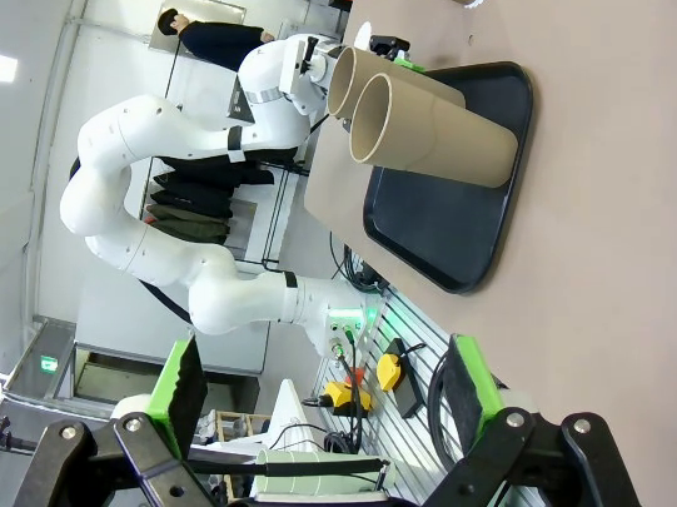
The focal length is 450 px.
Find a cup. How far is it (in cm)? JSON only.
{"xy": [406, 128], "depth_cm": 38.1}
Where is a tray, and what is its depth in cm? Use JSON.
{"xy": [439, 224], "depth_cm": 55.3}
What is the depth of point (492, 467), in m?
0.080
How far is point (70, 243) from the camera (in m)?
4.142
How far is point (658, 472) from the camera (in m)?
0.208
